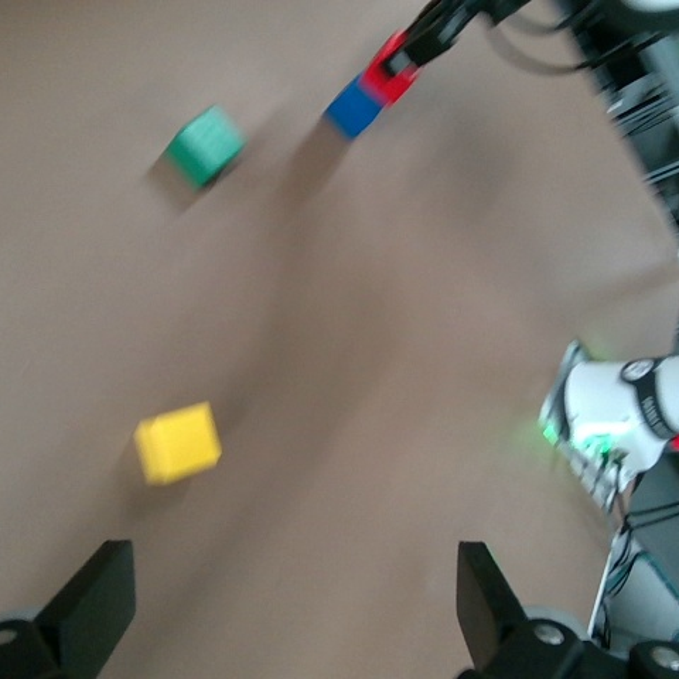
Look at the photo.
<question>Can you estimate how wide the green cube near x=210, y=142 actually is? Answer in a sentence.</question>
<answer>It's about 5.2 centimeters across.</answer>
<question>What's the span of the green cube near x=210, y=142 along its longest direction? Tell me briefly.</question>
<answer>Around 7.3 centimeters long.</answer>
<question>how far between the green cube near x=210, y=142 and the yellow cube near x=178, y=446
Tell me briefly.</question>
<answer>approx 30.3 centimeters</answer>
